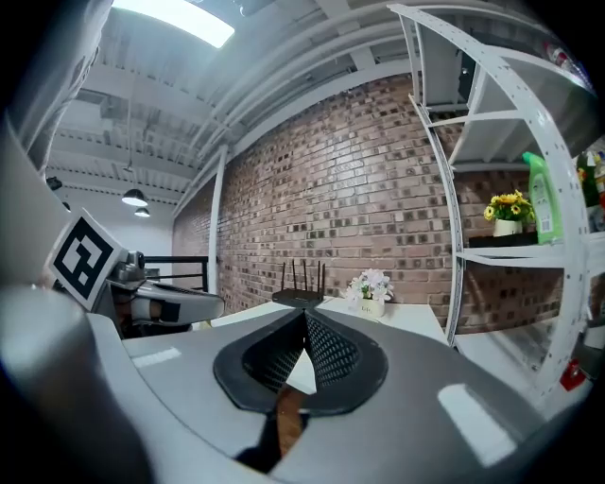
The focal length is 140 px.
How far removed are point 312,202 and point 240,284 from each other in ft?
3.663

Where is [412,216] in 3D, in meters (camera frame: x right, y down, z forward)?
(0.543, -0.108, 0.613)

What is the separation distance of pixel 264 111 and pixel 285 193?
1343 millimetres

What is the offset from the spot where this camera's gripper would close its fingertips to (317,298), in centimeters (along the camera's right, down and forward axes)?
(6.9, 25.9, 58.5)

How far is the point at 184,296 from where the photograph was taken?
109 mm

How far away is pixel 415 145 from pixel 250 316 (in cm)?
123.1

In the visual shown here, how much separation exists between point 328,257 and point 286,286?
1.348 feet

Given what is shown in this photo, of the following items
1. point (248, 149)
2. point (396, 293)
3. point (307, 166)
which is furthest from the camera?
point (248, 149)

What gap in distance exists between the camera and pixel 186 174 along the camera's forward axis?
254.7 cm

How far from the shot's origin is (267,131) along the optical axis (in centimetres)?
137.6

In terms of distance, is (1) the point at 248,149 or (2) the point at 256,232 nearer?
(2) the point at 256,232

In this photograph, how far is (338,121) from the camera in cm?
88.4

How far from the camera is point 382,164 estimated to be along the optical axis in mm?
710

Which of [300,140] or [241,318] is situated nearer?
[241,318]

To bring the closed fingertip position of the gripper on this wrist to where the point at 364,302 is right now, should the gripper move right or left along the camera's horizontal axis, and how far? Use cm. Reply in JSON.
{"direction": "right", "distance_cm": 25.6}

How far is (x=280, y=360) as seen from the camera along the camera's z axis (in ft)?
0.222

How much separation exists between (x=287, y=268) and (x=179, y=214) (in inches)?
198.07

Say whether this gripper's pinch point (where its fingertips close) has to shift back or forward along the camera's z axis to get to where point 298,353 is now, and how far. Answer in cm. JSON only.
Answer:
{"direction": "back", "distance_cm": 1.9}

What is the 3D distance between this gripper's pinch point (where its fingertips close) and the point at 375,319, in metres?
0.561

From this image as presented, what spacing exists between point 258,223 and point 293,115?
1141 mm

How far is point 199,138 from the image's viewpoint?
5.667ft

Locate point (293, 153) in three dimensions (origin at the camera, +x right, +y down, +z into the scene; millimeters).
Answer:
(-99, -714, 1106)

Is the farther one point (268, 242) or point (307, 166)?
point (268, 242)

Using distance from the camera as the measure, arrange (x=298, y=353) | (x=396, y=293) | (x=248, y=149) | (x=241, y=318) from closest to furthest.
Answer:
(x=298, y=353) < (x=241, y=318) < (x=396, y=293) < (x=248, y=149)

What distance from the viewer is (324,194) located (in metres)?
0.913

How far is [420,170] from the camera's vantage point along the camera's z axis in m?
0.590

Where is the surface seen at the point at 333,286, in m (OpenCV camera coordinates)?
(0.171, 0.302, 0.828)
